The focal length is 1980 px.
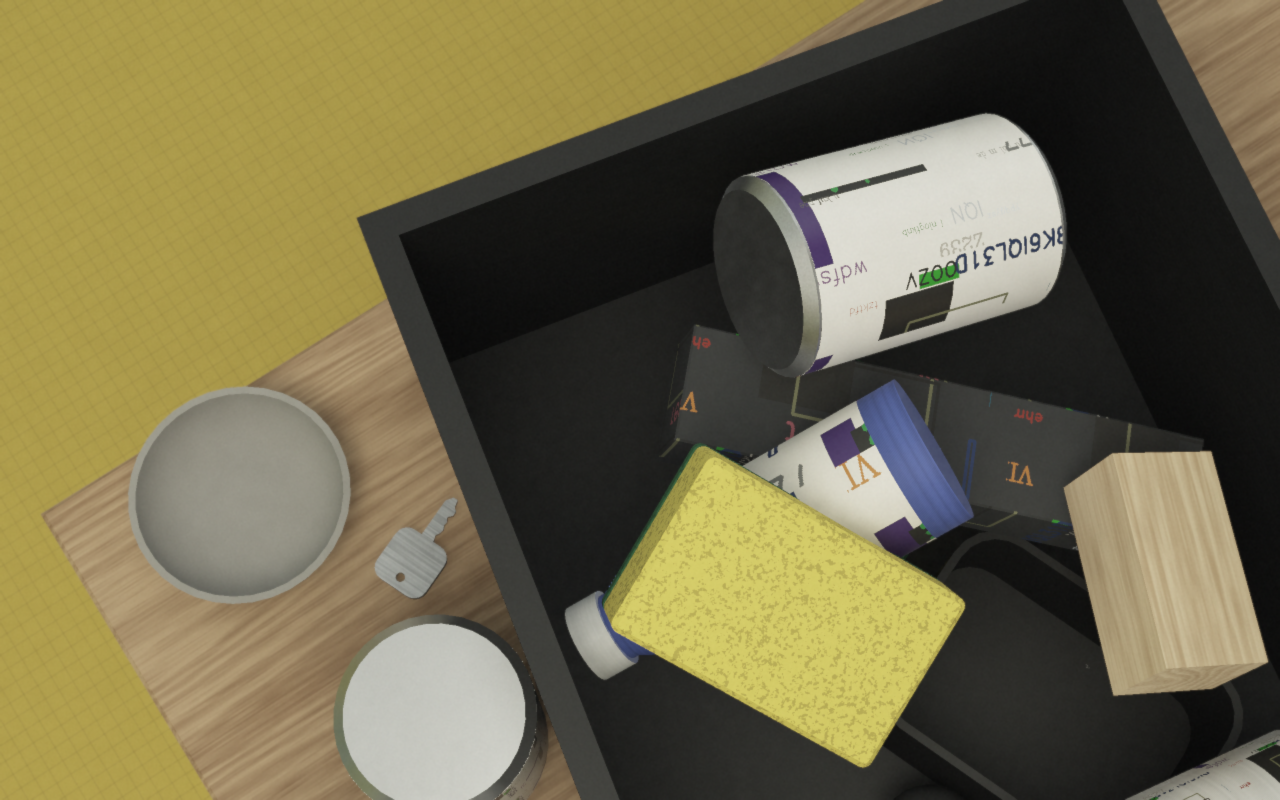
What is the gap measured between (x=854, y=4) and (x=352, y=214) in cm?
44.9

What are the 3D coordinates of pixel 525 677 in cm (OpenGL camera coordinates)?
(-4.2, -10.1, -72.2)

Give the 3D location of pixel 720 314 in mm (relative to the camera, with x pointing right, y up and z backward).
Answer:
(35, 37, -868)

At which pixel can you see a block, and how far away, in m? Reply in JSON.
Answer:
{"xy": [1163, 573], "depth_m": 0.694}

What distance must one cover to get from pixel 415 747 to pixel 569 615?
73 mm

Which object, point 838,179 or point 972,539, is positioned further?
point 972,539

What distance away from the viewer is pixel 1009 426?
0.75 metres

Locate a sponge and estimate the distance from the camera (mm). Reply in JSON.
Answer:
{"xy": [780, 606], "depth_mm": 662}

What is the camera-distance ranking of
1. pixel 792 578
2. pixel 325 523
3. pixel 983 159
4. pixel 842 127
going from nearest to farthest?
pixel 792 578 → pixel 983 159 → pixel 842 127 → pixel 325 523

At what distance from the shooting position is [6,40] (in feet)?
5.35

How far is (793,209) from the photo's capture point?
678 millimetres

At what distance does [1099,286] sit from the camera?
33.84 inches

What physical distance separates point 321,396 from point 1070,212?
1.097 ft

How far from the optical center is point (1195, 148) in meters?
0.71

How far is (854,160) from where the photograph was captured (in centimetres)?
70.0

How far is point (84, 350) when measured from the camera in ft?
5.13

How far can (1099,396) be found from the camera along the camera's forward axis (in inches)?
33.81

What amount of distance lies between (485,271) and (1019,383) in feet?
0.81

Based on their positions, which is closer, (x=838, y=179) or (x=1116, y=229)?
(x=838, y=179)
